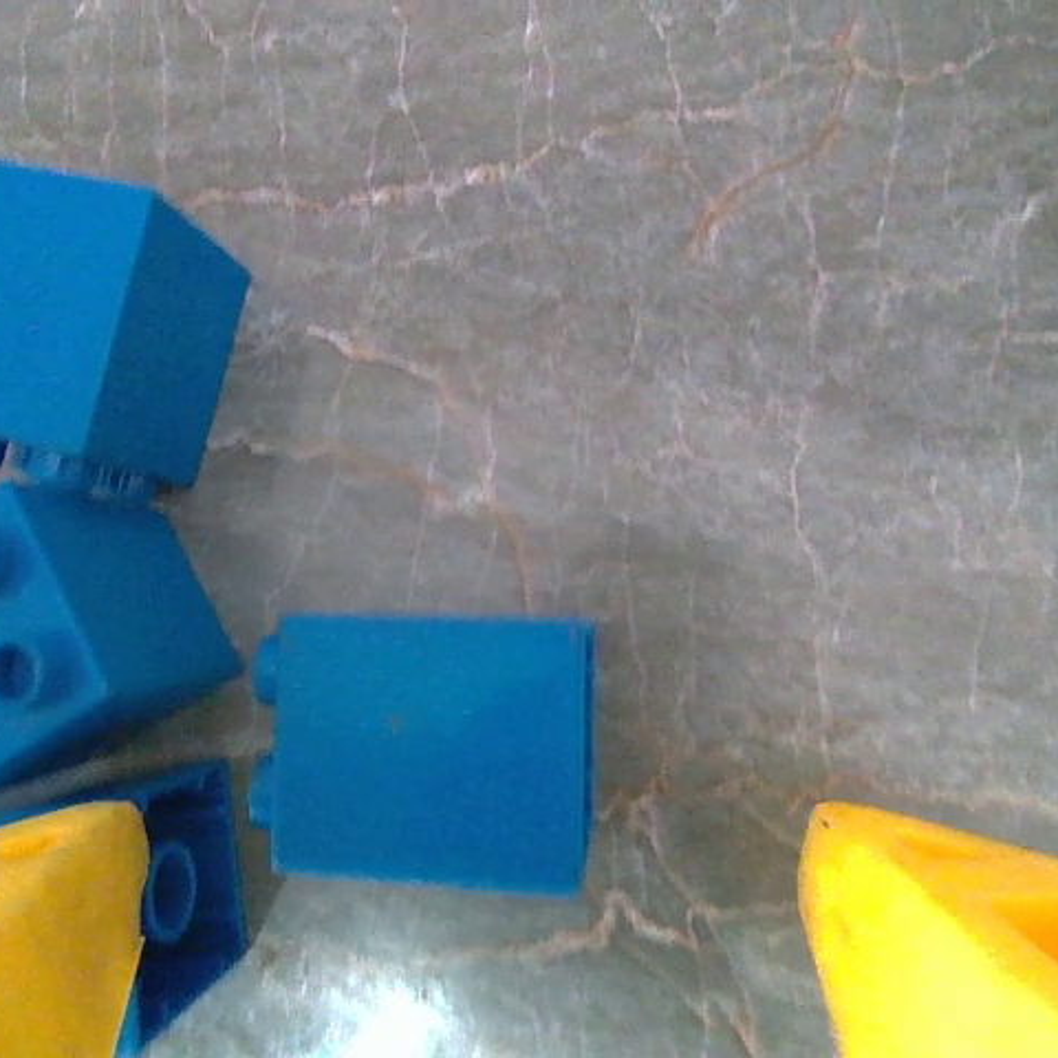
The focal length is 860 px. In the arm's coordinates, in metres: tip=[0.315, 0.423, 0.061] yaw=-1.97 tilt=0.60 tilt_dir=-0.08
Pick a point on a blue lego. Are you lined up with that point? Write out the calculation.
Blue lego: at (430, 754)
Spot straight below the gripper: (489, 828)
Offset right in the picture ≈ -0.007 m
Offset up in the picture ≈ 0.008 m
Picture right, in the arm's axes = (cos(yaw), sin(yaw)) = (cos(-1.97), sin(-1.97)) = (-0.389, -0.921)
Picture up, in the arm's axes = (-sin(yaw), cos(yaw)) = (0.921, -0.389)
Move = offset right × picture right + offset up × picture up = -0.007 × (-0.389, -0.921) + 0.008 × (0.921, -0.389) = (0.010, 0.003) m
New position = tip + move = (0.315, 0.423) + (0.010, 0.003) = (0.325, 0.426) m
Distance to move = √(0.010² + 0.003²) = 0.010 m
Lined up (within 0.02 m)? 0.010 < 0.02, so yes
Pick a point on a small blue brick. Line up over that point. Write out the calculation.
Small blue brick: at (45, 627)
Spot straight below the gripper: (489, 828)
Offset right in the picture ≈ -0.054 m
Offset up in the picture ≈ 0.024 m
Picture right, in the arm's axes = (cos(yaw), sin(yaw)) = (cos(-1.97), sin(-1.97)) = (-0.389, -0.921)
Picture up, in the arm's axes = (-sin(yaw), cos(yaw)) = (0.921, -0.389)
Move = offset right × picture right + offset up × picture up = -0.054 × (-0.389, -0.921) + 0.024 × (0.921, -0.389) = (0.043, 0.040) m
New position = tip + move = (0.315, 0.423) + (0.043, 0.040) = (0.358, 0.463) m
Distance to move = √(0.043² + 0.040²) = 0.059 m
Lined up already (within 0.02 m)? 0.059 ≥ 0.02, so no
